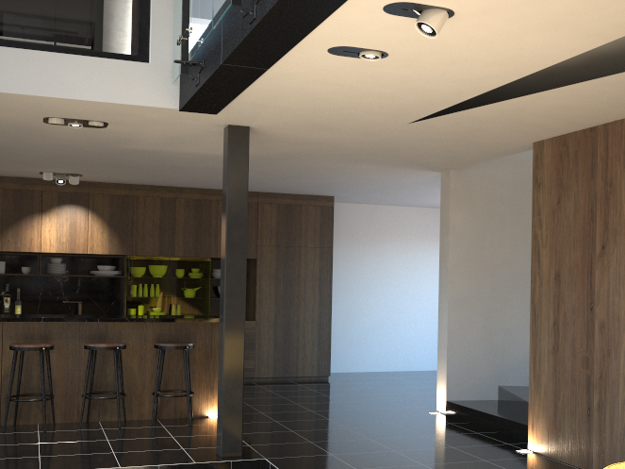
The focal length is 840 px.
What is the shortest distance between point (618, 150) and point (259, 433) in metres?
4.09

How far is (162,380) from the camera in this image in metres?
8.60

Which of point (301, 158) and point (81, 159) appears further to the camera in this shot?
point (81, 159)

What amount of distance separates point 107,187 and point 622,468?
9.00 meters

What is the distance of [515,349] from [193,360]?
139 inches

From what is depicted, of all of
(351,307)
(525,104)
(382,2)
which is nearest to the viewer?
(382,2)

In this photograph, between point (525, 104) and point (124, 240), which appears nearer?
point (525, 104)

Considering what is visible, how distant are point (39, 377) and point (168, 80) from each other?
3.54 m

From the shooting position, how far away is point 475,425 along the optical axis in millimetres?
8399

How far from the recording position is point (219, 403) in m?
6.85

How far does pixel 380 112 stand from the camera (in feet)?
20.4

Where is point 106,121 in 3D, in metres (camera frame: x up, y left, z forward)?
(0.91, 1.65, 6.91)

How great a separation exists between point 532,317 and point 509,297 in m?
2.08

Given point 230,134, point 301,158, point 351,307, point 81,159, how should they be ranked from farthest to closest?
point 351,307 > point 81,159 > point 301,158 > point 230,134

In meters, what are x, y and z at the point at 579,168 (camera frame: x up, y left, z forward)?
(0.53, -2.14, 6.62)

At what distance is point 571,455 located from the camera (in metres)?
6.53

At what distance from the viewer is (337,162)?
29.1ft

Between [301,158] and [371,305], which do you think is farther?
[371,305]

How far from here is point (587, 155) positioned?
21.4 ft

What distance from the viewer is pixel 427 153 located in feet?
26.4

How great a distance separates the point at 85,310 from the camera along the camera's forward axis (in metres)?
11.9

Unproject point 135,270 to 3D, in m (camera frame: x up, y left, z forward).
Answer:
(-0.50, 2.46, 11.81)

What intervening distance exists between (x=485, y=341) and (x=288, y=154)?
3036 millimetres
